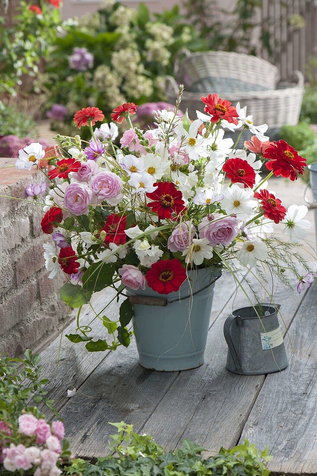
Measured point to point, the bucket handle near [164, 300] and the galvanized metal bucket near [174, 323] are 8cm apart.
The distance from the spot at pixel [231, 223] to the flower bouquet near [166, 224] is 15cm.
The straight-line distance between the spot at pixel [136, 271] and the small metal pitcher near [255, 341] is 34cm.
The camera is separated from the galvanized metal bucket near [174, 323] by 207cm.
